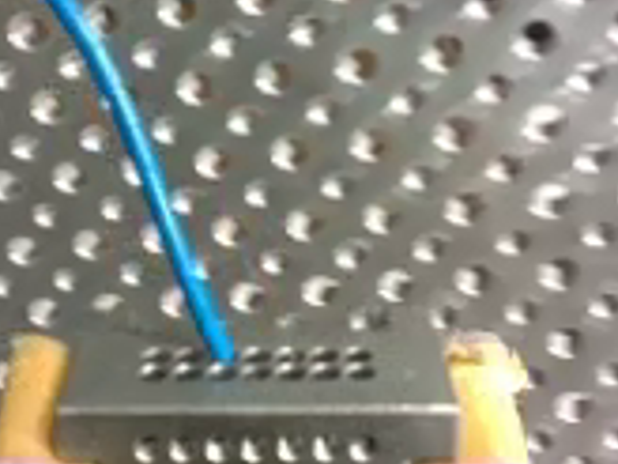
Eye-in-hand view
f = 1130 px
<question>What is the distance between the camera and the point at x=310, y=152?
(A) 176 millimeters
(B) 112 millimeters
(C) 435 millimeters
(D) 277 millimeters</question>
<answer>(D) 277 millimeters</answer>
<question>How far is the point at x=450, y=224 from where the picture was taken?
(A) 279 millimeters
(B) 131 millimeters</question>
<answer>(A) 279 millimeters</answer>
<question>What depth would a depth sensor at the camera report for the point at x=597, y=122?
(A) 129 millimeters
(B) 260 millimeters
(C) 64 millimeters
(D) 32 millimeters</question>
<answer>(B) 260 millimeters</answer>
